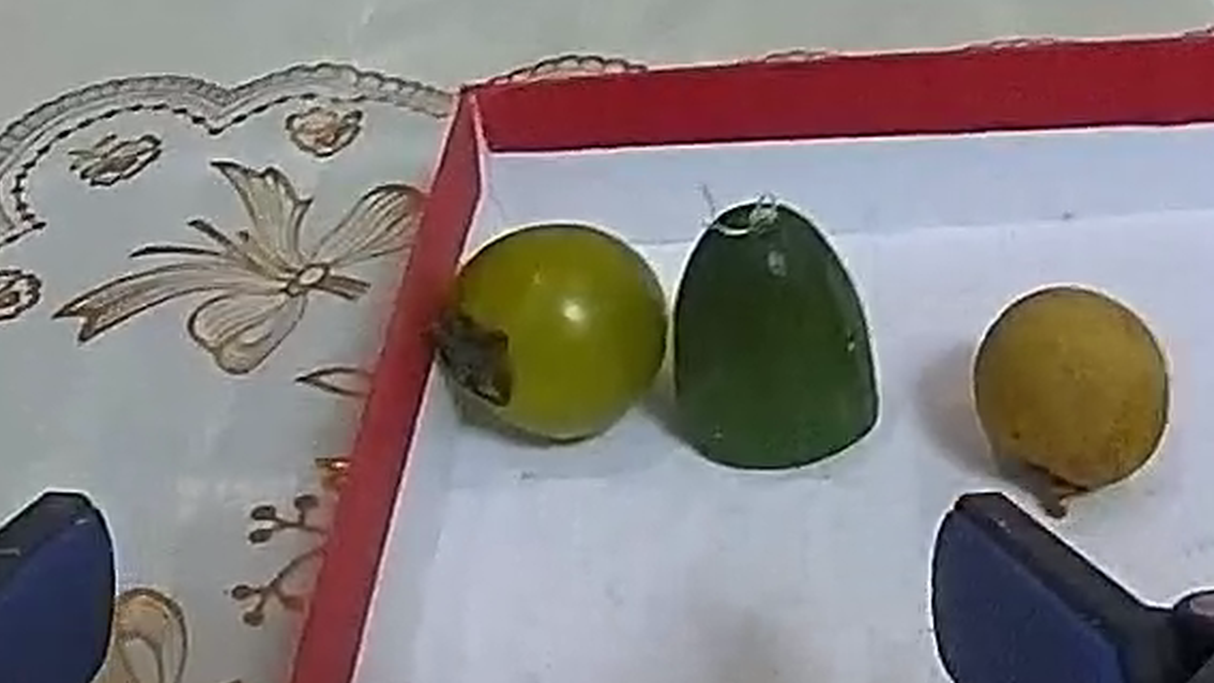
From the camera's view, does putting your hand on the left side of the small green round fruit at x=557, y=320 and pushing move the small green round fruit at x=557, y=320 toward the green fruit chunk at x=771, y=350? yes
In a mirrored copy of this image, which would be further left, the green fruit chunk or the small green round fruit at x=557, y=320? the green fruit chunk
